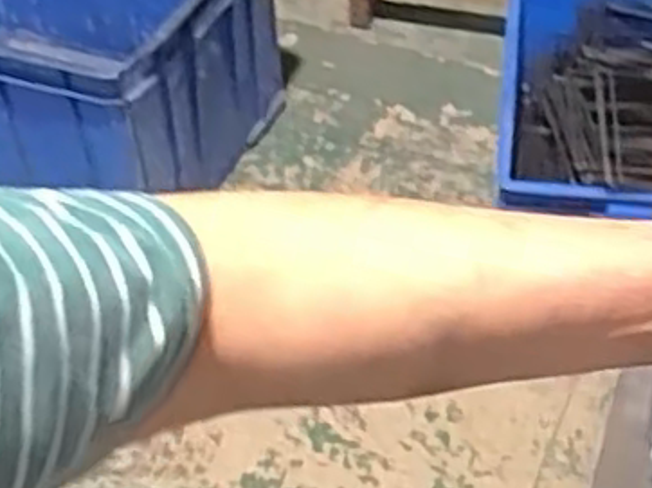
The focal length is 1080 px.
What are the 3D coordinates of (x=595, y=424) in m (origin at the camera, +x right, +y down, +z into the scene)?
(0.371, 0.248, 1.444)

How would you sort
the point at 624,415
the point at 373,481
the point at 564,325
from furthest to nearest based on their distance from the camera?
1. the point at 373,481
2. the point at 624,415
3. the point at 564,325

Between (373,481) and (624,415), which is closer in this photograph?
(624,415)

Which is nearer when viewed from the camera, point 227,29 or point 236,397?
point 236,397

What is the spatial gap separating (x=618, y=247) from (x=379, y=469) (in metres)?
1.039

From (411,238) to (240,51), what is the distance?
134.4cm

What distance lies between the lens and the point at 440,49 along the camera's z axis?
2.043 meters

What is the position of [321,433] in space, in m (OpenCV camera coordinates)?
(-0.006, 0.250, 1.416)

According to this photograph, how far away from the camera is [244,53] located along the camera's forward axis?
169.2 centimetres

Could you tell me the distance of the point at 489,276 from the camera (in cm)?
37.3

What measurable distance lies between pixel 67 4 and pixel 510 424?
1.106 m

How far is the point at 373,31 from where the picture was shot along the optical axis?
6.839ft

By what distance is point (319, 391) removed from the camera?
0.397 metres

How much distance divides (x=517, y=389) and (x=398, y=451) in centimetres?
18.7

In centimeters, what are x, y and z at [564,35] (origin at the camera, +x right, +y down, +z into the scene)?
(39.7, -34.5, 180.5)

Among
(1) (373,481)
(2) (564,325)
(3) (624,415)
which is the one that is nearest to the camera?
(2) (564,325)

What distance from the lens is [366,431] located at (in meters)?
1.415

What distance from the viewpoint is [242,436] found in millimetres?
1425

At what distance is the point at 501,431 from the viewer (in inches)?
55.20

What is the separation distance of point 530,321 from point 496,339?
0.014 meters

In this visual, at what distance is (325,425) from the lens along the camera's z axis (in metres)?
1.423

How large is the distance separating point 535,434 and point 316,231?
3.552 ft

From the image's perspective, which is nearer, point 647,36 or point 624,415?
point 624,415
